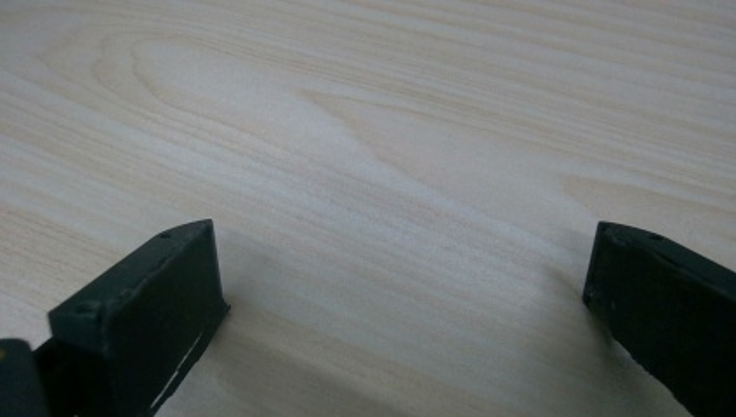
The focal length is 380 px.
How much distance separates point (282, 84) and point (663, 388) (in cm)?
13.8

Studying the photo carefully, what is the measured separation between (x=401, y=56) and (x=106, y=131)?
0.104 m

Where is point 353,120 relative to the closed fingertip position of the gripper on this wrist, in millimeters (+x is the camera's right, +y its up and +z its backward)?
(-13, 35, -12)

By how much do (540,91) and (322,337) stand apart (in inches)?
4.21

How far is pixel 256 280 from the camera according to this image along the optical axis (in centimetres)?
10.0

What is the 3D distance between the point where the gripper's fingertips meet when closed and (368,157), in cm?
2.4

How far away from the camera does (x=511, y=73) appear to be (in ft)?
0.436

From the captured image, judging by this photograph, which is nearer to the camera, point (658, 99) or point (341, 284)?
point (341, 284)

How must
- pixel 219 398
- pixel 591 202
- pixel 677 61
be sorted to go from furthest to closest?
1. pixel 677 61
2. pixel 591 202
3. pixel 219 398

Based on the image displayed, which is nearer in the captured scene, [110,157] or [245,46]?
[110,157]

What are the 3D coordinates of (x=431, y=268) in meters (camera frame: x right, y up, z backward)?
(0.017, -0.016, -0.101)

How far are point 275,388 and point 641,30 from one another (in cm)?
17.5

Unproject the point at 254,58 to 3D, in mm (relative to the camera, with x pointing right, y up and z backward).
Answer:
(-41, 55, -138)

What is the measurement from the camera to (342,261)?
102 millimetres

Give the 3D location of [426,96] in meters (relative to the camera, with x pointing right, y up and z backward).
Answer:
(0.020, 0.038, -0.128)

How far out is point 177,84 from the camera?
13.3cm

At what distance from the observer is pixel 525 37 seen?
0.141 m

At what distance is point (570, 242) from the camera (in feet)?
0.341

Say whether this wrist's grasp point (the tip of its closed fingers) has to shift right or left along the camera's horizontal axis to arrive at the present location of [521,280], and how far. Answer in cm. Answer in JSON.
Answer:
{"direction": "right", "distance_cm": 3.2}

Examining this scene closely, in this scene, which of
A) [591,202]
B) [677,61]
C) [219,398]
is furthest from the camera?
[677,61]

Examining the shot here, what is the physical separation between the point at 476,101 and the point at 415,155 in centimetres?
3.1

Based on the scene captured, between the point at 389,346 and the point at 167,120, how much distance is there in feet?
0.332

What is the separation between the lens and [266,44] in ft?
0.463

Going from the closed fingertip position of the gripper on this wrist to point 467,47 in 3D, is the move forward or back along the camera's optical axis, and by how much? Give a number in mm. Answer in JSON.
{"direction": "forward", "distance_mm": 26}

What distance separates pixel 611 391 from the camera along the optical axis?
0.087 metres

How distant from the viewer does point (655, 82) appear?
0.130m

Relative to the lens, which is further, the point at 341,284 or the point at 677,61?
the point at 677,61
